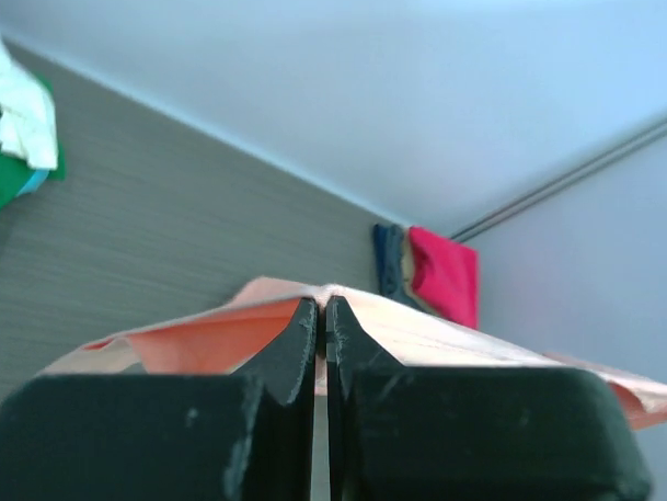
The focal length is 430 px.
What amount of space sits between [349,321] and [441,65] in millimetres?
719

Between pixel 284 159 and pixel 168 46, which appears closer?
pixel 168 46

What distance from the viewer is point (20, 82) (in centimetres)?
45.8

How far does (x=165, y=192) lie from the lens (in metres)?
0.674

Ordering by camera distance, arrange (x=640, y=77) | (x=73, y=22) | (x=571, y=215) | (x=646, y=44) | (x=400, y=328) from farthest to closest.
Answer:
(x=571, y=215), (x=640, y=77), (x=646, y=44), (x=73, y=22), (x=400, y=328)

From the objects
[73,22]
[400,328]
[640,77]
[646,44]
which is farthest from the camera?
[640,77]

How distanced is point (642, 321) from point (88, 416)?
3.191 feet

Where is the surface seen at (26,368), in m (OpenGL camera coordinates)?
(-0.331, -0.128, -0.461)

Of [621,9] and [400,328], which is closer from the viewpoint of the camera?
[400,328]

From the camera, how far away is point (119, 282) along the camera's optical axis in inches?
22.27

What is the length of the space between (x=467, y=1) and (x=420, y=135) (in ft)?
0.878

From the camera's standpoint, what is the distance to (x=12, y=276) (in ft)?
1.606

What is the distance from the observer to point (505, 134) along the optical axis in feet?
2.857

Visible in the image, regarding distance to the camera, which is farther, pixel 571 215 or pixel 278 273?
pixel 571 215

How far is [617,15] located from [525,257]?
0.524 m

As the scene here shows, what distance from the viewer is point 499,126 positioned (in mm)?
853

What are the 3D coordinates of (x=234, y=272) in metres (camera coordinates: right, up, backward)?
(-0.158, -0.035, -0.692)

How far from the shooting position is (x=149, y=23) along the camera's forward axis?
24.74 inches

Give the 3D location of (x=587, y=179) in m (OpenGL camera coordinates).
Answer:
(0.568, 0.159, -0.950)

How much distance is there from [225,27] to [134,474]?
2.366 ft

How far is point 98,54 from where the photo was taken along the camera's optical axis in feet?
2.175

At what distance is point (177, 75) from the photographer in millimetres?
705

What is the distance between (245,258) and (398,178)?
0.421 m
